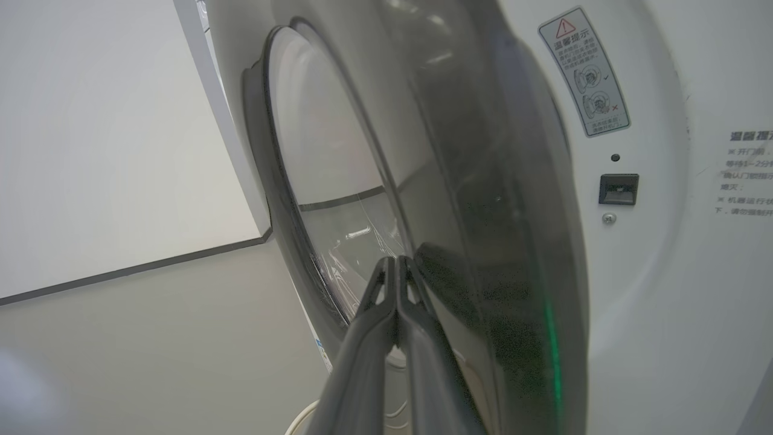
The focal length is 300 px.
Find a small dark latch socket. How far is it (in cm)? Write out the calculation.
Location: (618, 188)
Endpoints: (618, 205), (619, 174)
Span in pixels = √((619 - 618)² + (205 - 174)²) = 31 px
Physical span ≈ 1.8 cm
Depth = focal length × physical span / span in pixels = 300 × 1.8 / 31 = 17.4 cm
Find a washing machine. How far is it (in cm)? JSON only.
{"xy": [664, 271], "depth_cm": 16.3}
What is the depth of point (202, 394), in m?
0.64
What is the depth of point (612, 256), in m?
0.18
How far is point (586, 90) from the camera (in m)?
0.16
